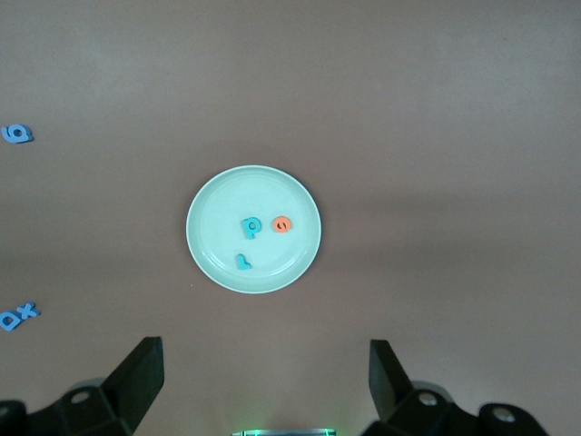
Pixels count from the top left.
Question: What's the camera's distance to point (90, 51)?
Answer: about 46.6 cm

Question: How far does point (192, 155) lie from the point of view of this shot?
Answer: about 51.0 cm

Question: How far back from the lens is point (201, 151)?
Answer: about 50.9 cm

